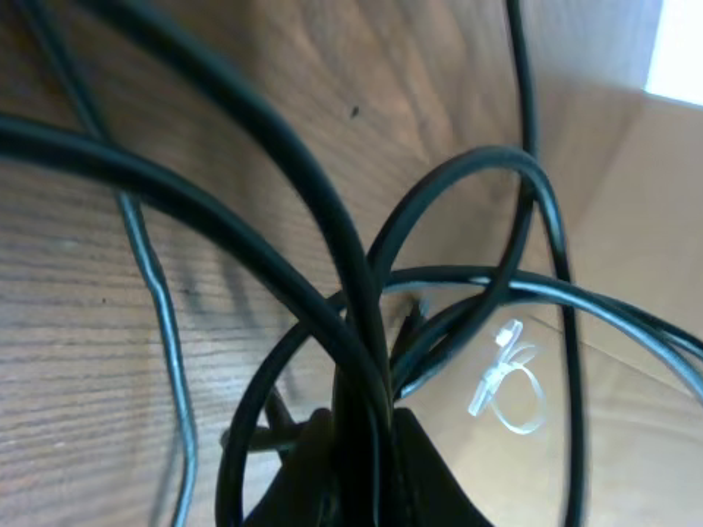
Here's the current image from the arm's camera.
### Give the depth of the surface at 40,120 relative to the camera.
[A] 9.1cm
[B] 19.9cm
A

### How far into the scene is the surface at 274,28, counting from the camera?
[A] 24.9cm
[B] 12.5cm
B

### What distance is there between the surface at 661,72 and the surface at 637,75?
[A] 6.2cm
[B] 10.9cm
B

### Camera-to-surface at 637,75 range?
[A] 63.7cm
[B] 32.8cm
A

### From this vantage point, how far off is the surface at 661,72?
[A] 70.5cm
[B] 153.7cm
A

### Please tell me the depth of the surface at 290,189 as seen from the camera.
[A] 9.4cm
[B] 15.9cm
B

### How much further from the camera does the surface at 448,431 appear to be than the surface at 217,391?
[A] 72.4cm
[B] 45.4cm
B

